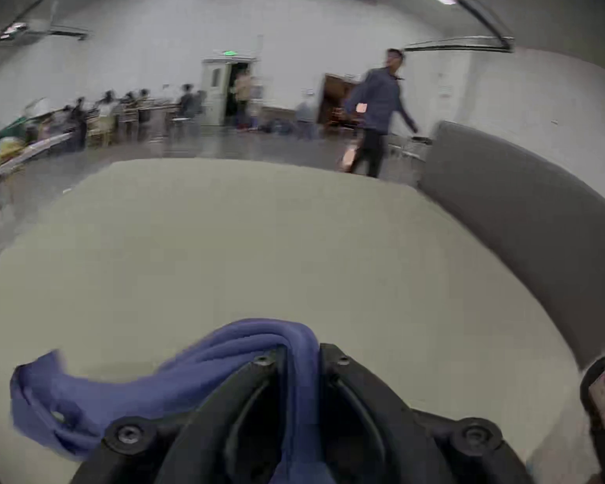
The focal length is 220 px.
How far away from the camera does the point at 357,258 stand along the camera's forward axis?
0.607m

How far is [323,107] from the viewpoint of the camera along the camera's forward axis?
658.3 centimetres

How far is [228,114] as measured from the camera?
585.1 centimetres

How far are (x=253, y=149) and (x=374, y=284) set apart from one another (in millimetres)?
4213

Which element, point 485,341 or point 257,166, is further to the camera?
point 257,166

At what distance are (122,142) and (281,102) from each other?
4506 millimetres

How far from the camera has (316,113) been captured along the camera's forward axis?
614.9 cm

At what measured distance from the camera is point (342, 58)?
5190mm

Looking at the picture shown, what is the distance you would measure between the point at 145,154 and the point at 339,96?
19.748 feet

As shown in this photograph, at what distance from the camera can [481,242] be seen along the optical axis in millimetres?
871

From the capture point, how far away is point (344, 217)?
80.7 cm

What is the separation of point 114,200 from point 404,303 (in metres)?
1.018

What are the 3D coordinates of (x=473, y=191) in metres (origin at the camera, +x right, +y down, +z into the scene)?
(0.881, -0.267, 0.916)

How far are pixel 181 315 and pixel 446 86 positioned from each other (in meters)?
9.333

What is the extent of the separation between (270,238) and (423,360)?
48.0 centimetres

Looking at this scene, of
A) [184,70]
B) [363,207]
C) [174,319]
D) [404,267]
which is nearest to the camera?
[174,319]

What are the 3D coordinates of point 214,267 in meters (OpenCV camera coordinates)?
(-0.199, 0.056, 0.475)

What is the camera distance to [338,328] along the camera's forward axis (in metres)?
0.398

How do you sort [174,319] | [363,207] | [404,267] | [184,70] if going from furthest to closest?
[184,70] → [363,207] → [404,267] → [174,319]

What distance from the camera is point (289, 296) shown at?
1.468ft

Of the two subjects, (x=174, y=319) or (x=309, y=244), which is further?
(x=309, y=244)

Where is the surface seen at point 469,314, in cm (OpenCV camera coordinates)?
(45.9, 19.6, 47.7)

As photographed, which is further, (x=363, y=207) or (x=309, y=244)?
(x=363, y=207)
